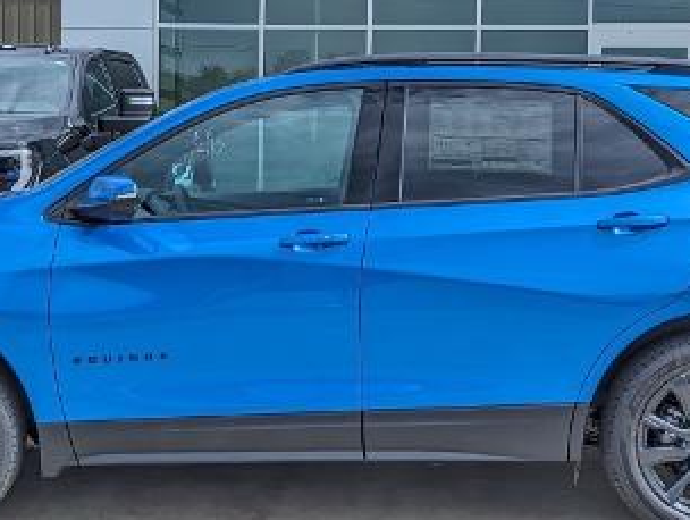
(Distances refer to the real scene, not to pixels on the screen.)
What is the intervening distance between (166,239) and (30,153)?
3606 mm

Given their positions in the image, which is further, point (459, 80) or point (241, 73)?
point (241, 73)

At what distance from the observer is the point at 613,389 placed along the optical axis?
4.84 m

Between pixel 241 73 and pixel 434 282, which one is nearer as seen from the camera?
pixel 434 282

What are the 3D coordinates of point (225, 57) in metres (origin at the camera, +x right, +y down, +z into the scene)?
(-1.50, -2.54, 16.14)

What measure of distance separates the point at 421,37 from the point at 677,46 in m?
3.11

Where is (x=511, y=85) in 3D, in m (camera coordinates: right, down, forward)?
(0.64, -0.67, 4.97)

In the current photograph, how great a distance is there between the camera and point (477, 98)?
16.2 ft

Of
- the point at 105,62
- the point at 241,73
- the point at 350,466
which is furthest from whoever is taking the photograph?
the point at 241,73

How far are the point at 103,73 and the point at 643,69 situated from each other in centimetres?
590

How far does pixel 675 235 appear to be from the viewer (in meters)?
4.72

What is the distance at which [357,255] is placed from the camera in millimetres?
4712

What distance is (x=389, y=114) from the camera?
4925mm

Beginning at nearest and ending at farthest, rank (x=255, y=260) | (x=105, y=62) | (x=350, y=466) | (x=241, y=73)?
(x=255, y=260)
(x=350, y=466)
(x=105, y=62)
(x=241, y=73)

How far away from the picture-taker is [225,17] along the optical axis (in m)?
16.1

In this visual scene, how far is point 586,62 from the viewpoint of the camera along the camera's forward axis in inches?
199

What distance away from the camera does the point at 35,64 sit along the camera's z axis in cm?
962

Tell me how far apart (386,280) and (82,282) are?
3.63 feet

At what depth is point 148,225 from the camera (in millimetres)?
4782

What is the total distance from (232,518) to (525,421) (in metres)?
1.26

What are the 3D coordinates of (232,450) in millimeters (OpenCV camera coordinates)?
(-414, 701, 4808)

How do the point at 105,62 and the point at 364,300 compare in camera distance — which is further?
the point at 105,62

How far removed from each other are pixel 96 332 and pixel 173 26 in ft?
39.2
